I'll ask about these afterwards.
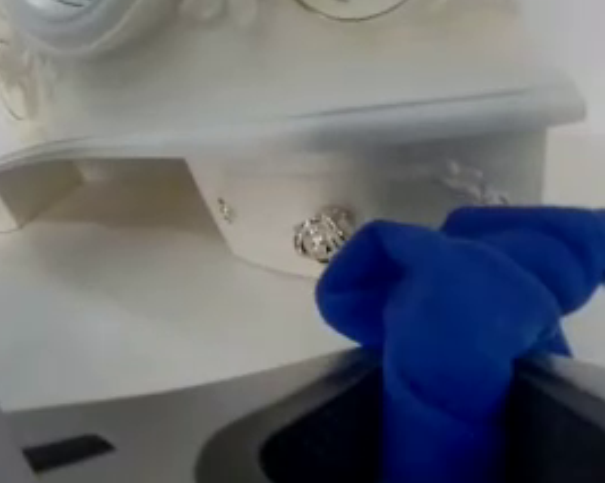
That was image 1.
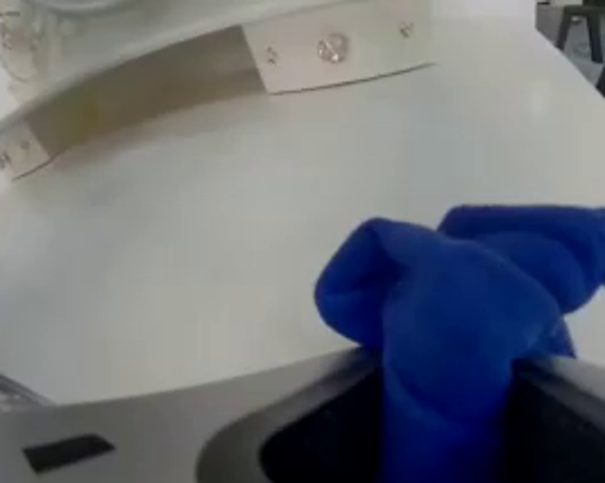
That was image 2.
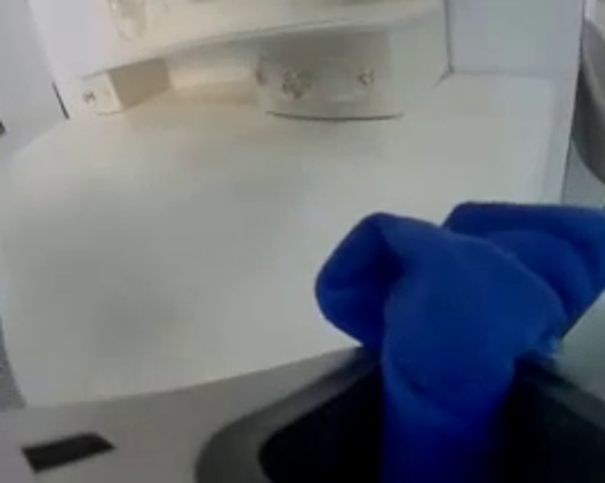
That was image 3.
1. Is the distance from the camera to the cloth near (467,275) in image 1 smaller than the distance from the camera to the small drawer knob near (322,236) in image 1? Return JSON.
{"value": true}
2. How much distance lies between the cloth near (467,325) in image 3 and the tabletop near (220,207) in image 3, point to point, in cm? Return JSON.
{"value_cm": 21}
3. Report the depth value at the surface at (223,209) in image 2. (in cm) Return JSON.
{"value_cm": 24}
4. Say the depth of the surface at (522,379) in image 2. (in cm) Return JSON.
{"value_cm": 7}
